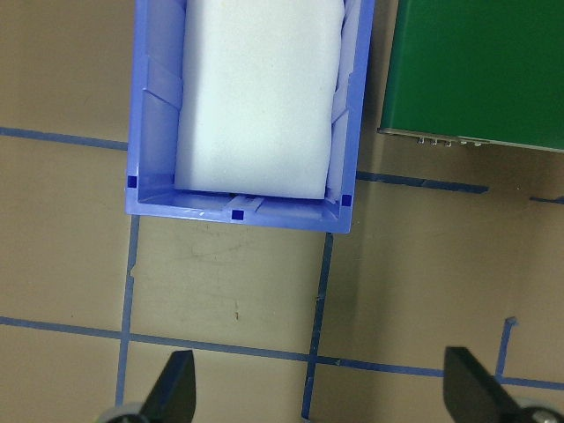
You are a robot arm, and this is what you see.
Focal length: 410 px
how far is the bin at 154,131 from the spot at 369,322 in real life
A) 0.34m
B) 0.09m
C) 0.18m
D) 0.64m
A) 0.34m
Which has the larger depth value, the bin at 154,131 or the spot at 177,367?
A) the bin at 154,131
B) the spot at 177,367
A) the bin at 154,131
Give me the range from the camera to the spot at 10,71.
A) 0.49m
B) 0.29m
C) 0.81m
A) 0.49m
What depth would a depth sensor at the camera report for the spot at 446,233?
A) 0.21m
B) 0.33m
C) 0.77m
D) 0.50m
D) 0.50m
